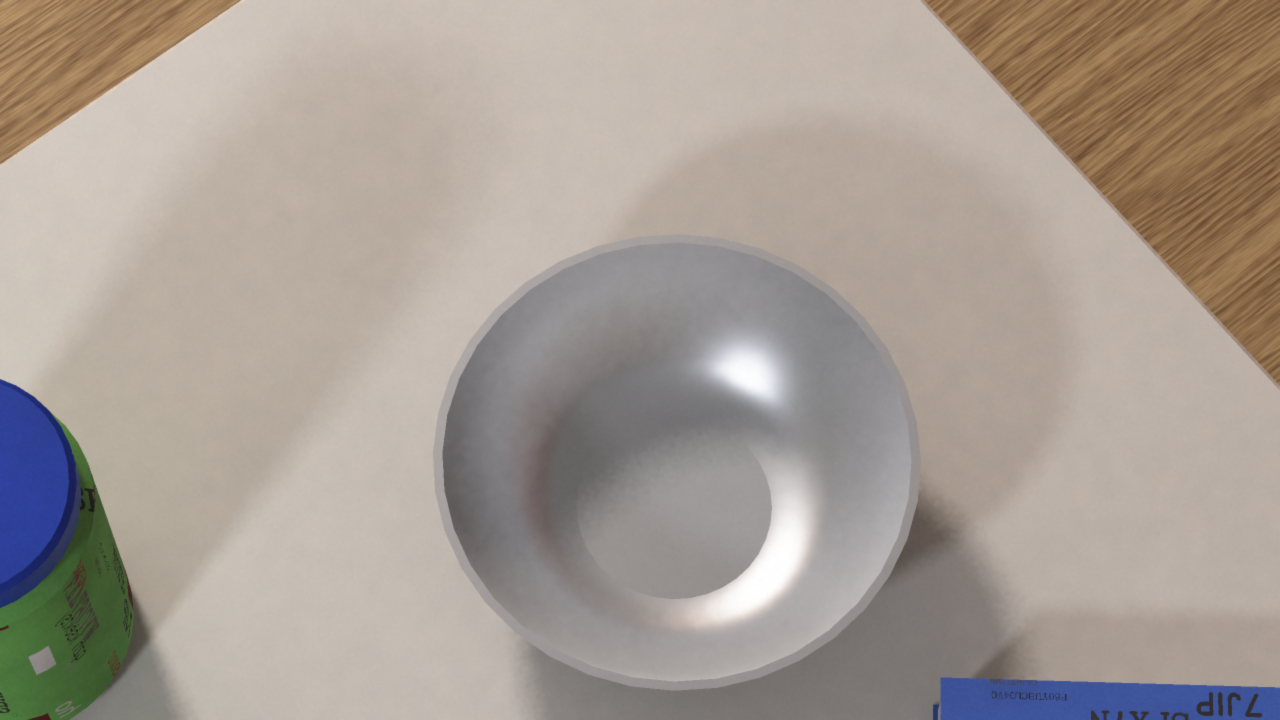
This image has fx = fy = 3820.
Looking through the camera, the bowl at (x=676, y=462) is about 1.26 m away.
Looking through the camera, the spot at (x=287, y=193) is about 1.30 m away.
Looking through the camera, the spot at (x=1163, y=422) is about 1.27 m away.
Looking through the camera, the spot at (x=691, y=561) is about 1.25 m away.
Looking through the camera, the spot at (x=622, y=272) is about 1.25 m away.
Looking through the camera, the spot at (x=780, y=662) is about 1.19 m away.
